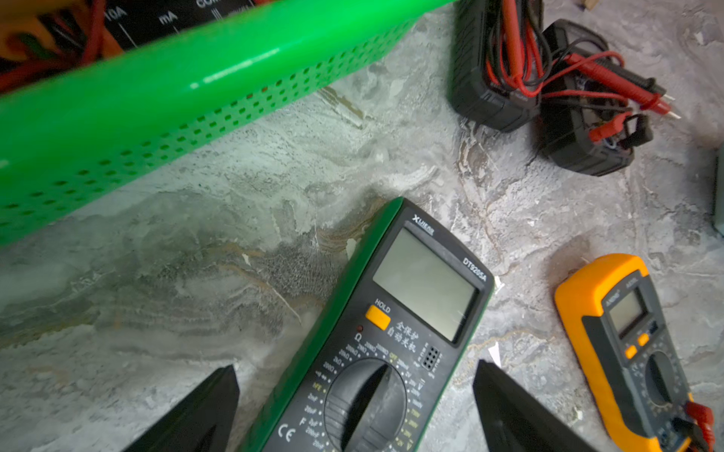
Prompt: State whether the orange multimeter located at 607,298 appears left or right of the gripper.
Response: Right

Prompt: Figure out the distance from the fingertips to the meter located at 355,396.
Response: 0.042 meters

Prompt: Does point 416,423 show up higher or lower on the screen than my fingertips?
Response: Lower

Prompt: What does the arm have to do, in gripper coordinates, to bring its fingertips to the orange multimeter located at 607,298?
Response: Right by 0.179 meters; down by 0.033 meters; forward by 0.078 meters

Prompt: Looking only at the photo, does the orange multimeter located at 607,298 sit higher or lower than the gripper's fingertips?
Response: Higher

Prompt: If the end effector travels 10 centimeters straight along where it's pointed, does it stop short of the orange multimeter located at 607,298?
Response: No

